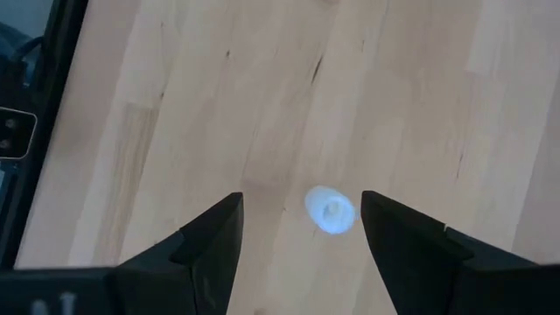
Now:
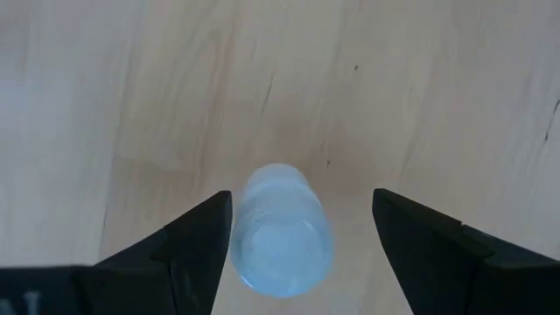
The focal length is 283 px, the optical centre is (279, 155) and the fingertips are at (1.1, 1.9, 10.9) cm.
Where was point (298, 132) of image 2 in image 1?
[335, 168]
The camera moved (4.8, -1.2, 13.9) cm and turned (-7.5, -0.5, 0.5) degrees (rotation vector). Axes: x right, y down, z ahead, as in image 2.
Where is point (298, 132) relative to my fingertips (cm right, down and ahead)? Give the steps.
Match in image 1: (335, 168)
Lens distortion: small
Without the rotation = (335, 168) rotated by (7.5, 0.5, -0.5) degrees = (338, 130)
Disparity in x = 338 − 298 = 40 px
Pixels from centre = 338 − 279 = 59 px
Depth = (focal length × move right − pixels from centre × move ahead) / disparity = (283 × 4.8 − 59 × 13.9) / 40 = (1358.4 − 820.1) / 40 = 538.3 / 40 = 13.5 cm
Right of the camera = (x − centre x) × depth / focal length = (298 − 279) × 13.5 / 283 = 0.9 cm
Down from the camera = (y − centre y) × depth / focal length = (132 − 155) × 13.5 / 283 = -1.1 cm
Offset = (right, down, depth) − fingertips = (0.9, -1.1, 13.5) − (1.1, 1.9, 10.9) = (-0.2, -3.0, 2.6) cm
Between the fingers? no
